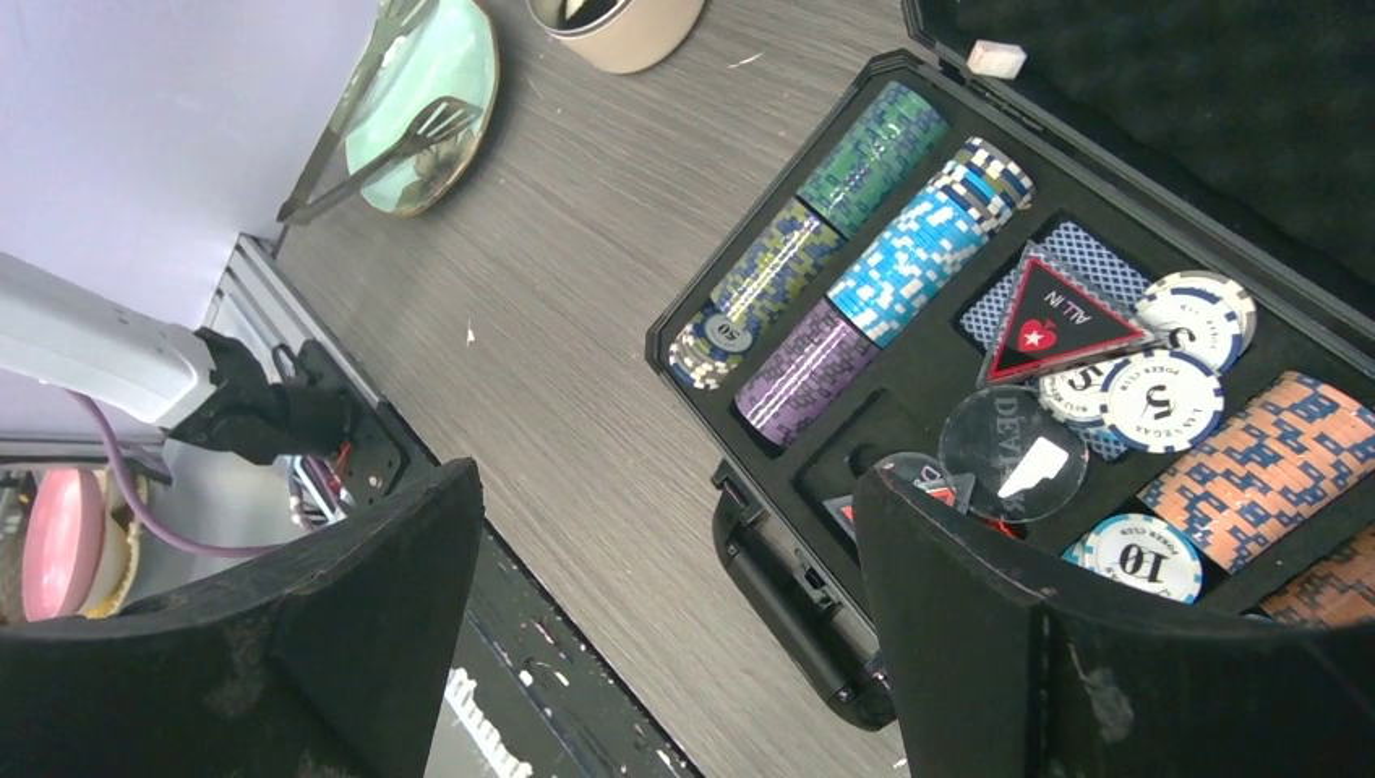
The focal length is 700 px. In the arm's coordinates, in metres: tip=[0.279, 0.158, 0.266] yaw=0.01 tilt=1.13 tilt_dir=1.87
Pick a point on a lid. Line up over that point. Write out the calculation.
Lid: at (1220, 89)
Spot straight below the gripper: (928, 502)
Error right in the picture ≈ 0.131 m
Error up in the picture ≈ 0.149 m
Picture right, in the arm's axes = (cos(yaw), sin(yaw)) = (cos(0.01), sin(0.01)) = (1.000, 0.010)
Picture up, in the arm's axes = (-sin(yaw), cos(yaw)) = (-0.010, 1.000)
Move = error right × picture right + error up × picture up = 0.131 × (1.000, 0.010) + 0.149 × (-0.010, 1.000) = (0.130, 0.150) m
New position = tip + move = (0.279, 0.158) + (0.130, 0.150) = (0.409, 0.308) m
Distance to move = √(0.130² + 0.150²) = 0.198 m
Lined up before moving (within 0.02 m)? 0.198 ≥ 0.02, so no
